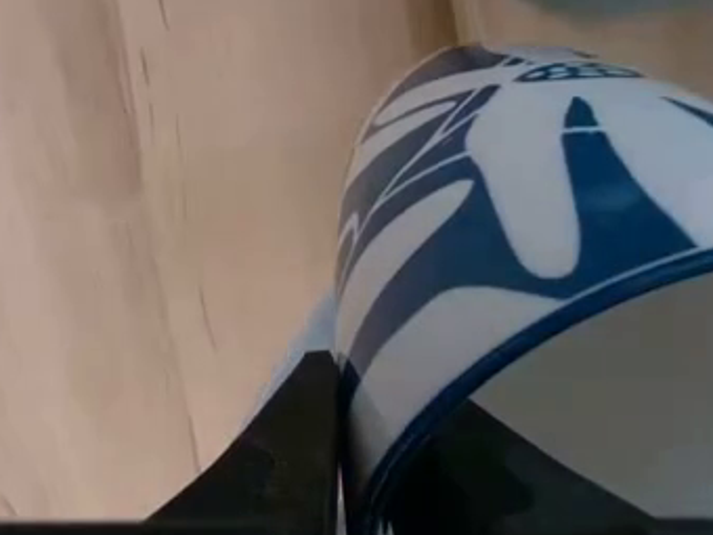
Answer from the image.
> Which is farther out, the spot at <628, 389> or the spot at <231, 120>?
The spot at <231, 120>.
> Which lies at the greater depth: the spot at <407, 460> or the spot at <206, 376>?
The spot at <206, 376>.
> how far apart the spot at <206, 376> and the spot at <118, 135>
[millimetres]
102 mm.
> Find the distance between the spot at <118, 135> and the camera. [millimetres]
254 mm.
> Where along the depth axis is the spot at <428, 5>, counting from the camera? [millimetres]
267 mm.
